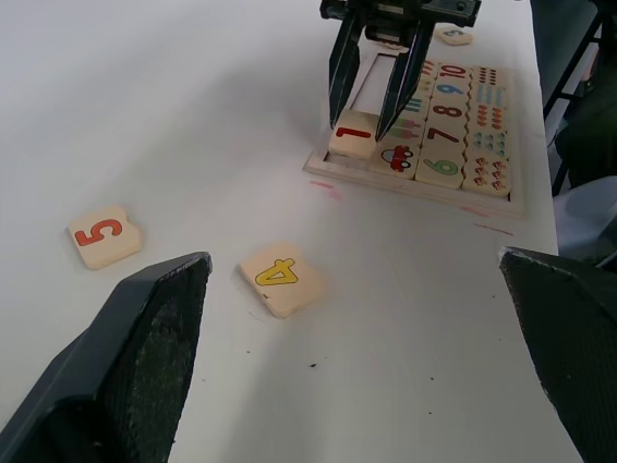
Give me the depth of pixel (523, 108). Answer: 13.3 in
distance from camera to pixel (133, 205)? Answer: 9.7 in
Tell me which of pixel (384, 270) and the puzzle board at (480, 182) is more distant from the lens. Answer: the puzzle board at (480, 182)
From this vantage point, how far off is pixel (129, 296)? Answer: 2.9 in
Not the pixel distance, the real one: how far is the puzzle board at (480, 182) from pixel (342, 68)? Answer: 4.4 in
What distance separates pixel (144, 283) from the camera? Answer: 3.0 in
